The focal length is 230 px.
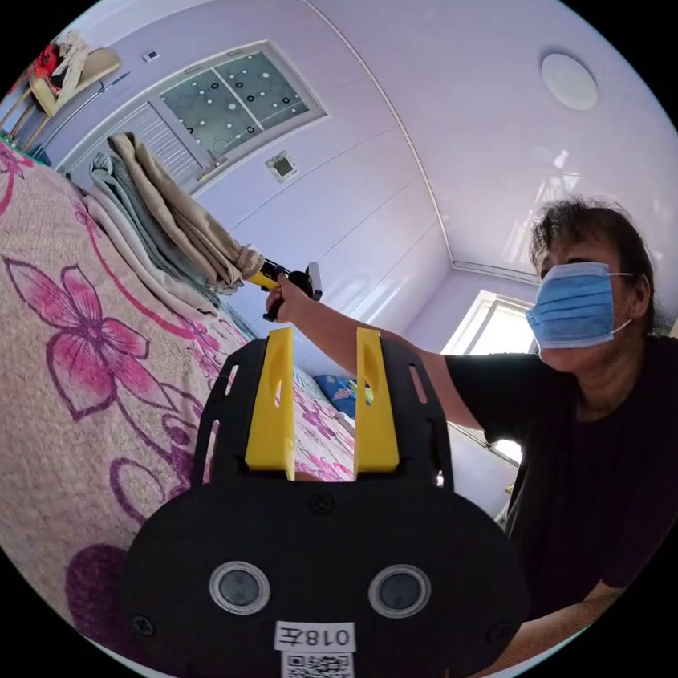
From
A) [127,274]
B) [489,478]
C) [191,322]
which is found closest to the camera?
[127,274]

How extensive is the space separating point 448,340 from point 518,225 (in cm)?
151.1

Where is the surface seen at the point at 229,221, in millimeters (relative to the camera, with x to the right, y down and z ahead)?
(-756, -814, 1326)

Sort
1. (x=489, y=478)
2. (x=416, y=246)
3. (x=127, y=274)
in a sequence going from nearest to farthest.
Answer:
(x=127, y=274) → (x=489, y=478) → (x=416, y=246)

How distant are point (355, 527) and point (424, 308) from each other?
301.6 cm

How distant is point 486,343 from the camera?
2.188 m

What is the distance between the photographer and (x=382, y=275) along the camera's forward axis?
2225mm

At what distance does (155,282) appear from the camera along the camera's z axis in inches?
12.68

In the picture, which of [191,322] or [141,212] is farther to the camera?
[191,322]

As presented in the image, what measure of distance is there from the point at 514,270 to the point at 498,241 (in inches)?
17.68

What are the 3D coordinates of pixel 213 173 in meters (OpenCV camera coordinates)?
(-0.846, -1.125, 1.132)

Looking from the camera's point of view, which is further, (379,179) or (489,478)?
(379,179)

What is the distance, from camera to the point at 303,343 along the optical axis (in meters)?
2.011

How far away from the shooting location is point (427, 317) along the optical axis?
8.933 ft

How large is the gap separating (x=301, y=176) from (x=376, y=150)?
2.768 feet

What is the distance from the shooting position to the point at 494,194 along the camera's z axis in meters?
1.680

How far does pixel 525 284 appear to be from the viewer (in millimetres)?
2193

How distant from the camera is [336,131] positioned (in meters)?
1.390

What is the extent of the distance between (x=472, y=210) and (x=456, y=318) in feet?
4.165

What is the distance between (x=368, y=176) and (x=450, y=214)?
118.6cm

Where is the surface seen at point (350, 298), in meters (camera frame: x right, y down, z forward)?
(0.110, -0.384, 2.135)

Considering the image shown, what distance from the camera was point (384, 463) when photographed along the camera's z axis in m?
0.064

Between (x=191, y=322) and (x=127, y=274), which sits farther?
(x=191, y=322)
